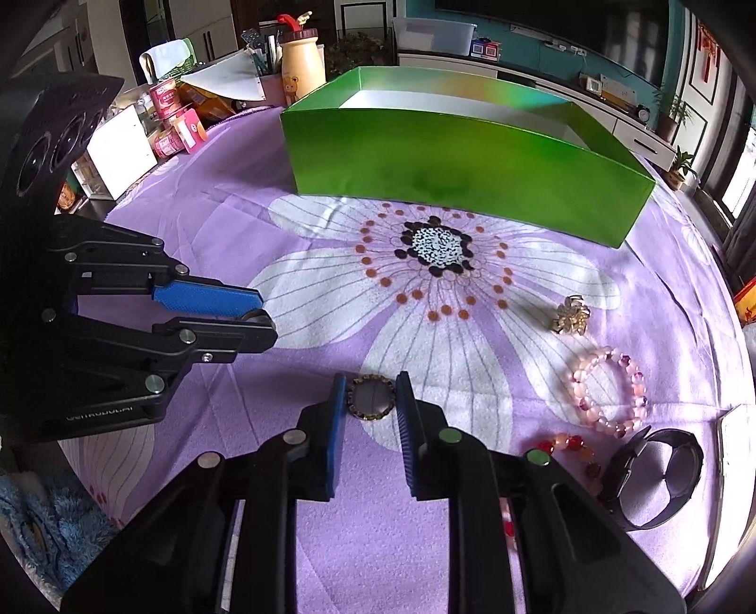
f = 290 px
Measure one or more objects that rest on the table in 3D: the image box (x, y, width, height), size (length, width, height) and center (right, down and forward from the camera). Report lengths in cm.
- gold hair clip: [551, 295, 40, 40], [1.7, 1.6, 1.8], [10.8, 0.6, 13.7] cm

